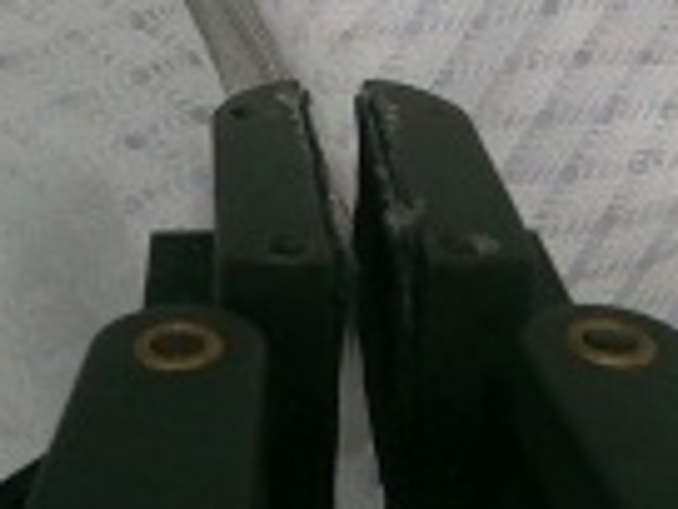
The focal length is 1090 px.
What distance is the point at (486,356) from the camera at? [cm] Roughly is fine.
I'd say 8 cm.
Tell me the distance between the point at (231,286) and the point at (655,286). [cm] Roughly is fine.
Best guess: 6 cm.
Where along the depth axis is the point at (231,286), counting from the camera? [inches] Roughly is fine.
About 3 in from the camera.
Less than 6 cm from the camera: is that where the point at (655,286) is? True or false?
false
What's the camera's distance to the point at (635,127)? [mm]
The point at (635,127) sits about 125 mm away.
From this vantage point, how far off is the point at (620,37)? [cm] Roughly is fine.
Somewhere near 13 cm.
